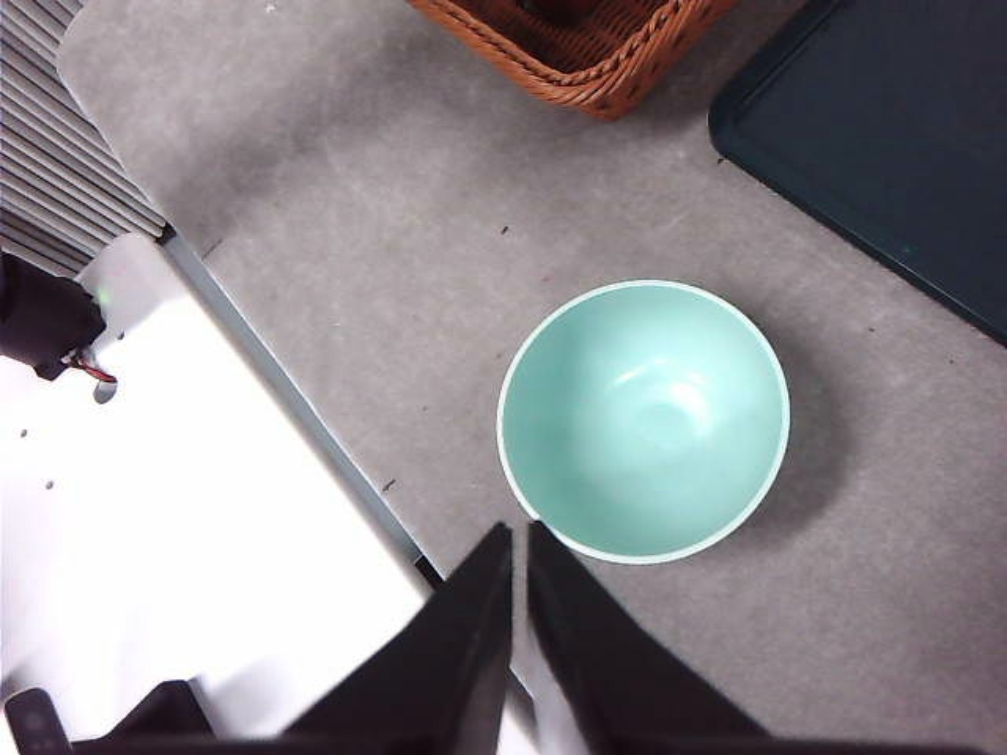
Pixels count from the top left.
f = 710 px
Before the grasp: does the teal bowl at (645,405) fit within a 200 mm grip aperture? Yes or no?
Yes.

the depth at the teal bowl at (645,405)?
345 mm or so.

